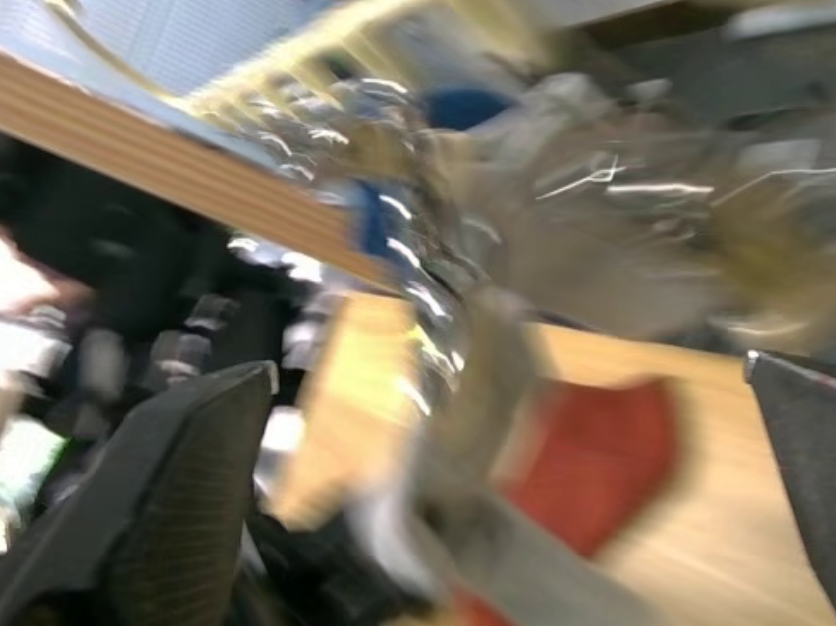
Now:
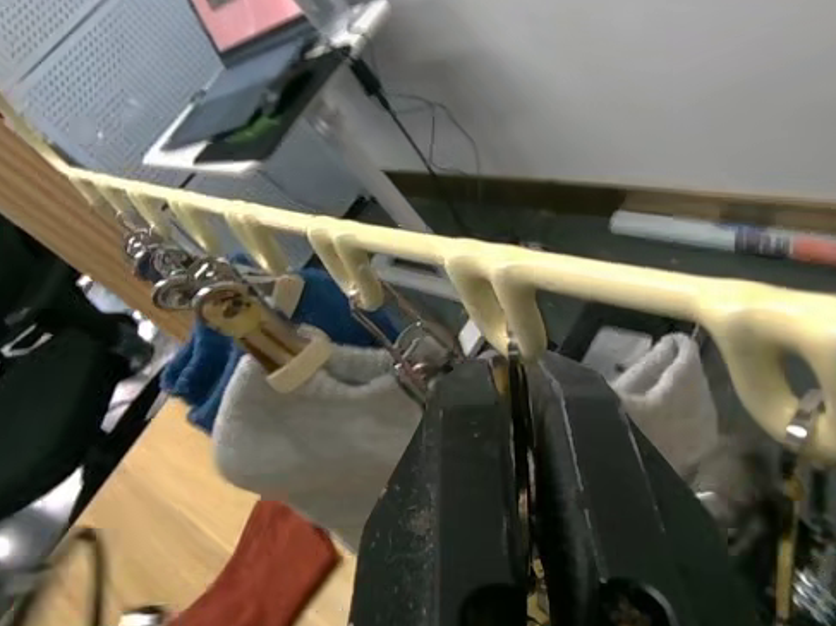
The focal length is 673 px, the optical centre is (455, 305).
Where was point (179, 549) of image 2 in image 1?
[373, 444]
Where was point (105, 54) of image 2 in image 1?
[190, 25]
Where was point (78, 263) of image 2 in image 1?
[216, 213]
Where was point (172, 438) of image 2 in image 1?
[342, 352]
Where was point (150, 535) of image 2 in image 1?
[346, 438]
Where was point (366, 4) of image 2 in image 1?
out of view
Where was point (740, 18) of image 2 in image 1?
out of view
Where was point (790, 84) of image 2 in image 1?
out of view
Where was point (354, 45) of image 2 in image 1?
out of view
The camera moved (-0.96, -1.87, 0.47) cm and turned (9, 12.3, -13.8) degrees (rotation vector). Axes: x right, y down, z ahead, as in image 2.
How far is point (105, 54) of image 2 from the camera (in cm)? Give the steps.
Match in image 1: (190, 25)
Lens distortion: small
With the camera's turn undone = (190, 25) rotated by (-9, -12.3, 13.8) degrees = (98, 47)
Shift in x = 98 − 105 = -7 px, too small to triangulate
Depth ≈ 141.0 cm
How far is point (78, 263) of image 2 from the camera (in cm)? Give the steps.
Match in image 1: (216, 213)
Lens distortion: small
With the camera's turn undone = (216, 213) rotated by (-9, -12.3, 13.8) degrees = (64, 237)
Shift in y = 237 − 263 = -26 px
Pixels from centre = 237 − 305 = -68 px
Depth = (focal length × move down − pixels from centre × move ahead) ÷ shift = (673 × (-1.87) − (-68) × 0.47) ÷ (-26) = (-1258.51 − (-31.96)) ÷ (-26) = -1226.55 ÷ (-26) = 47.2 cm
